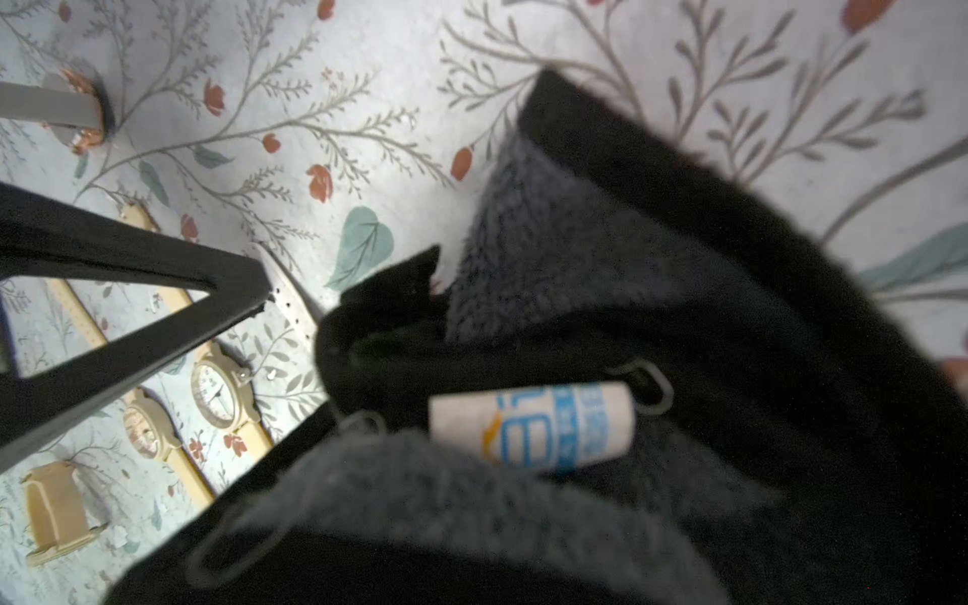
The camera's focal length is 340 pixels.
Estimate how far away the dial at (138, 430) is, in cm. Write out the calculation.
Physical span ≈ 2.9 cm
Edges: (126, 409), (154, 457)
Span in pixels = √((154 - 126)² + (457 - 409)²) = 56 px
Depth = focal length × physical span / span in pixels = 340 × 2.9 / 56 = 17.6 cm
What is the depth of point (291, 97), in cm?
11.2
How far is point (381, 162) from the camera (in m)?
0.10
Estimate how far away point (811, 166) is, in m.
0.07
